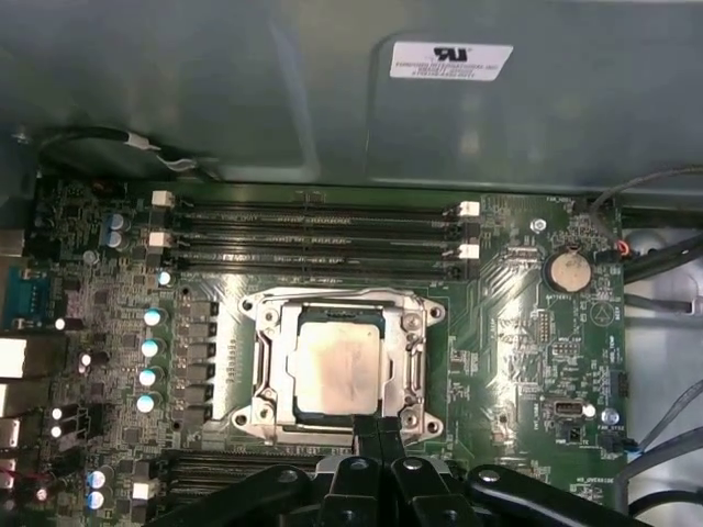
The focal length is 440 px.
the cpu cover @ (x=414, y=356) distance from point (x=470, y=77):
5.1 inches
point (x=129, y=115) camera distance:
6.4 inches
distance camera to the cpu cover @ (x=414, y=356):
8.3 inches
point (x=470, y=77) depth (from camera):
4.8 inches
